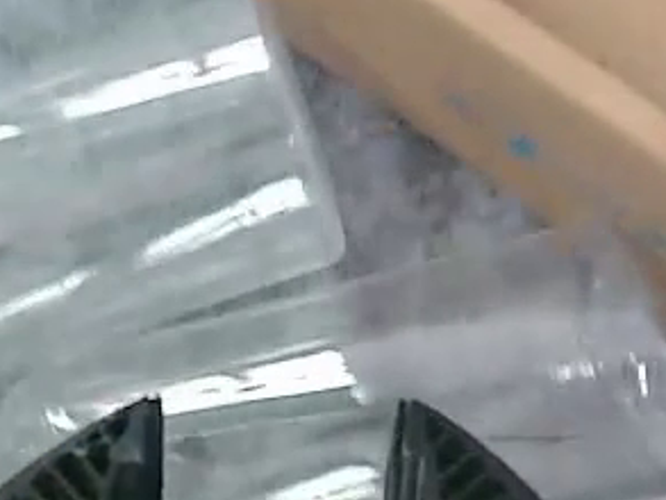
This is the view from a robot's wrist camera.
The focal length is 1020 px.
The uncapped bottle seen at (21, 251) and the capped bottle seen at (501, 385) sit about 84 mm from each other.
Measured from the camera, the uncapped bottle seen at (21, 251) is 173 mm away.
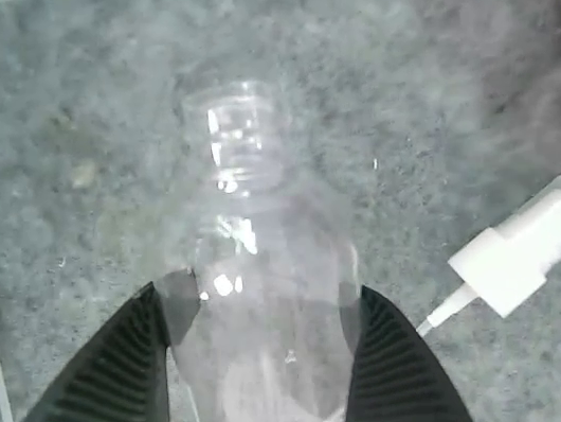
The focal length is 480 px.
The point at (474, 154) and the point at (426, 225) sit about 26 mm from each other.
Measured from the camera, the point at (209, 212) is 150 mm away.
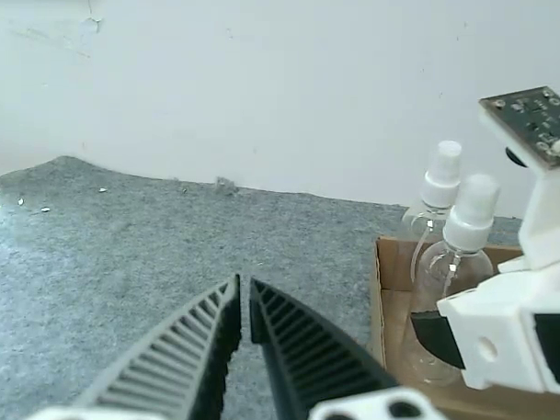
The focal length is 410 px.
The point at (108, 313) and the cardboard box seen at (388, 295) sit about 232 mm from each other.
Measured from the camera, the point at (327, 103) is 453 mm away.
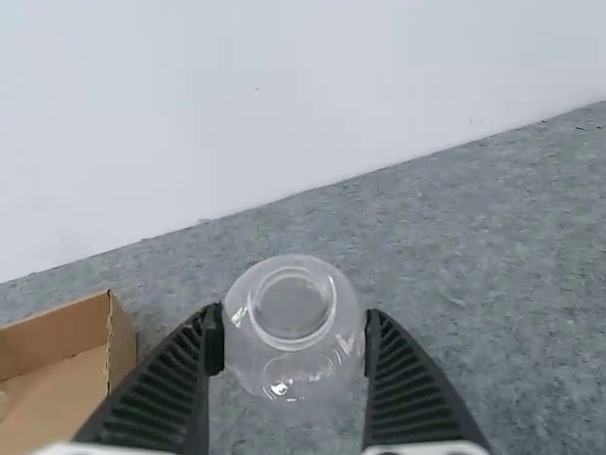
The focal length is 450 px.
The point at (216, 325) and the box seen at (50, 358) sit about 337 mm from each other.
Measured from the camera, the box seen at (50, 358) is 384 mm away.
